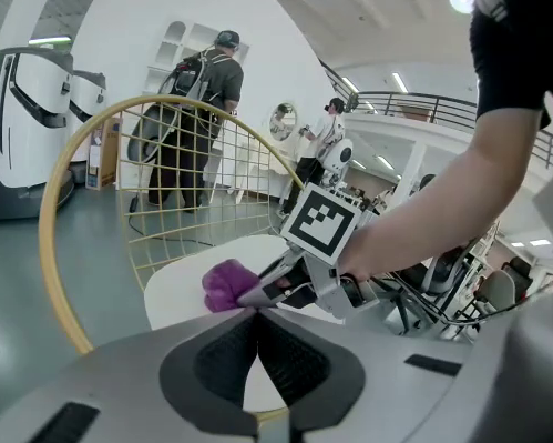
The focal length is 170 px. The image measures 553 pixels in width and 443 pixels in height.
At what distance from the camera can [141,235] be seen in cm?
87.3

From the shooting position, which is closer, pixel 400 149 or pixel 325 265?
pixel 325 265

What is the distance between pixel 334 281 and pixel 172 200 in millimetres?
1733

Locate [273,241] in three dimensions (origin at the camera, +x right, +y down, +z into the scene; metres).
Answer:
(-0.009, 0.057, 0.475)

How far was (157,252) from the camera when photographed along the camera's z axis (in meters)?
0.854

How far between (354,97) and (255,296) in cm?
602.0

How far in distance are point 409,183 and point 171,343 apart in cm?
413.2

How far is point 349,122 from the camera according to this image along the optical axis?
13.767 ft

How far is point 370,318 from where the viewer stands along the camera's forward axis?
1.066 meters

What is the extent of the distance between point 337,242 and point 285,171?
7.129ft

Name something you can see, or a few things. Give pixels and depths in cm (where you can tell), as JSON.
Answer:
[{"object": "person", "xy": [222, 78]}, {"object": "cloth", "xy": [223, 284], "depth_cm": 22.5}]

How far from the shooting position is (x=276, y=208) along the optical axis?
2.673 meters

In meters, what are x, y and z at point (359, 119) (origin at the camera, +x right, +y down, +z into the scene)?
(2.242, -2.685, 3.907)

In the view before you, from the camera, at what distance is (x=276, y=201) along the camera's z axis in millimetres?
2898

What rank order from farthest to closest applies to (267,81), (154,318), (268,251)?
1. (267,81)
2. (268,251)
3. (154,318)

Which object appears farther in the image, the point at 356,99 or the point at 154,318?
the point at 356,99

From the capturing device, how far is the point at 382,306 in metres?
1.219

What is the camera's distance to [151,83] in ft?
3.877
